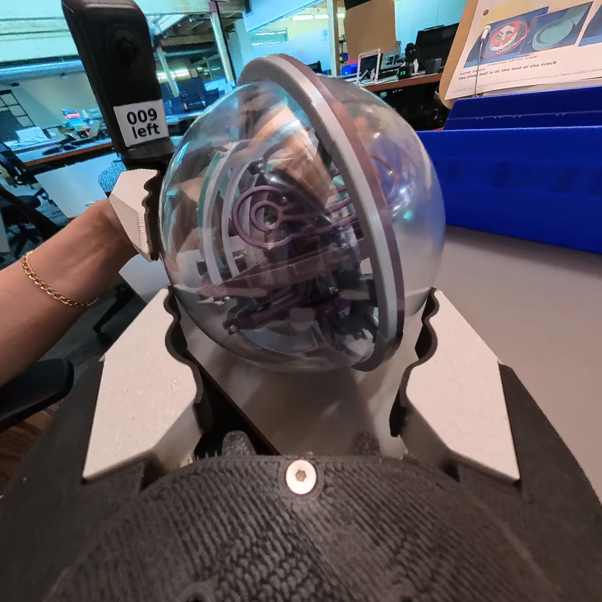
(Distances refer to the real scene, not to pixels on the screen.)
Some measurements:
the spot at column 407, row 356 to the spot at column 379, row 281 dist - 12 cm
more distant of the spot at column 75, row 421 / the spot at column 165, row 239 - The spot at column 165, row 239
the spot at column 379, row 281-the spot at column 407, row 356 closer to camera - The spot at column 379, row 281
